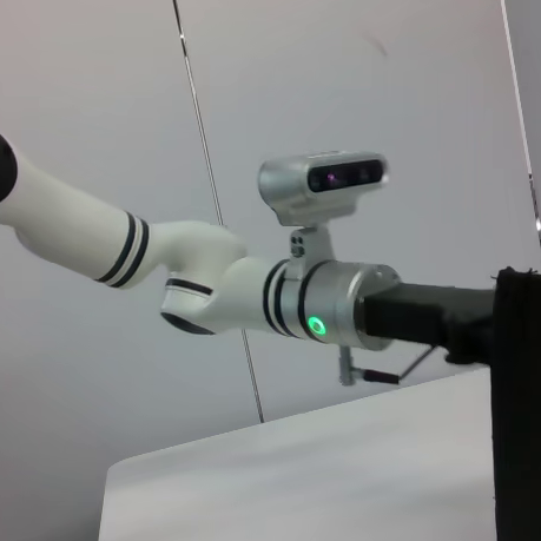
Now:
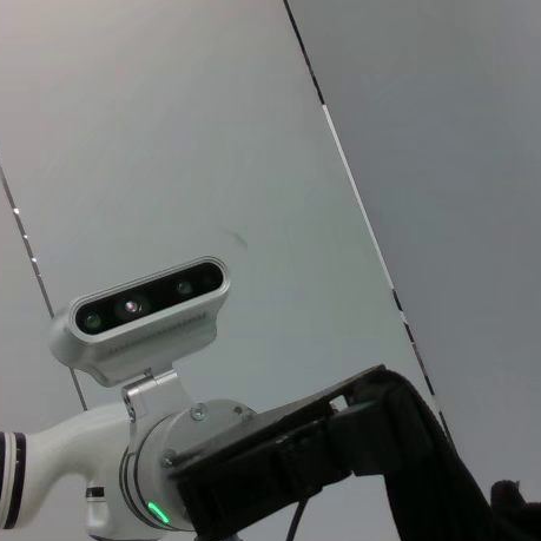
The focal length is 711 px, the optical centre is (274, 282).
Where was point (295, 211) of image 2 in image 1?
[438, 32]
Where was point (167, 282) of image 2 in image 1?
moved
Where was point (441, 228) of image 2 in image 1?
out of view
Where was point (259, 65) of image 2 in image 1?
out of view
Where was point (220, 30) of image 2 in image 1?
out of view
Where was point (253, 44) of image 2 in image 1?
out of view
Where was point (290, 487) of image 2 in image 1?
moved
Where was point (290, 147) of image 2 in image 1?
out of view
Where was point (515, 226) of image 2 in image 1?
out of view
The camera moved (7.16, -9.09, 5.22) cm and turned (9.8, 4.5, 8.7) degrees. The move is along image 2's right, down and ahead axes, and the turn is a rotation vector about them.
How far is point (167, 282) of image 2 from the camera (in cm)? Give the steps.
Match in image 1: it moved, so can't triangulate
Depth ≈ 35.0 cm
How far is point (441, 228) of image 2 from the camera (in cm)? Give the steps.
Match in image 1: out of view, so can't triangulate
Depth ≈ 86.7 cm
